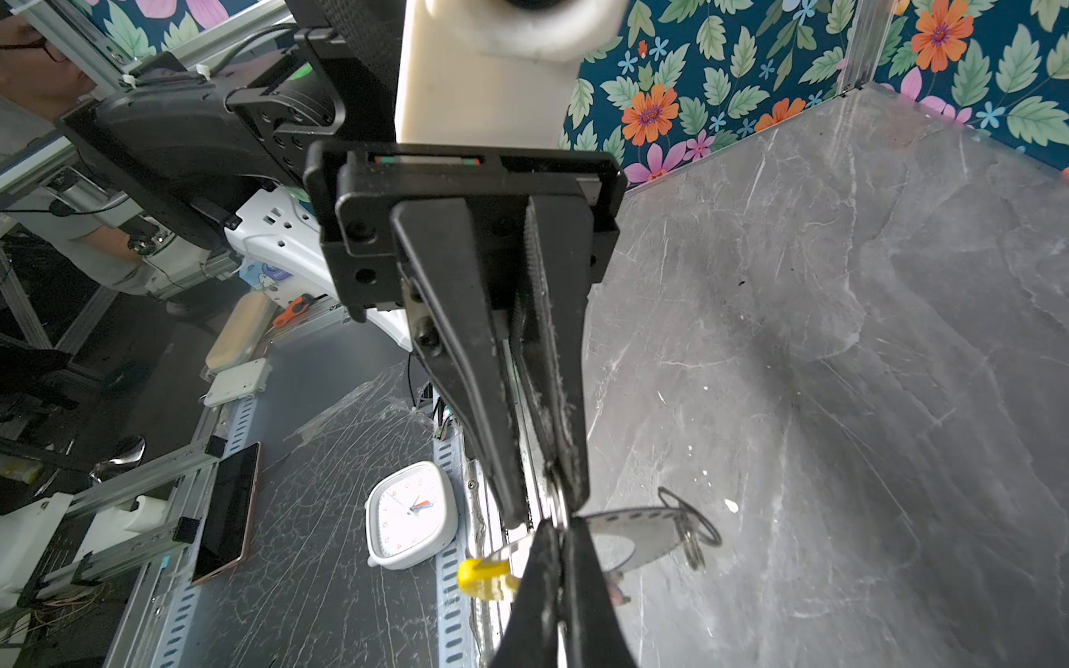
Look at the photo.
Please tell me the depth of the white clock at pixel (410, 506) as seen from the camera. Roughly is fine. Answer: 42 centimetres.
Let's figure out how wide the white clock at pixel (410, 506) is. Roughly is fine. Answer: 10 centimetres.
